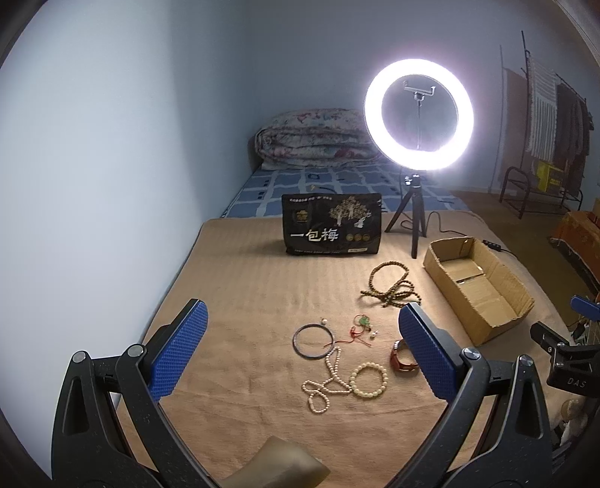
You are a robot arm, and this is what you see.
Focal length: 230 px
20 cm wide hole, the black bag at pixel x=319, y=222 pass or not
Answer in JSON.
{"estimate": true}
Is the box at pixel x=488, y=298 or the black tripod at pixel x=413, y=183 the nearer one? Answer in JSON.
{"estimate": "box"}
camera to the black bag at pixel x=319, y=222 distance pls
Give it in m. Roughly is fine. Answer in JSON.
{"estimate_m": 0.54}
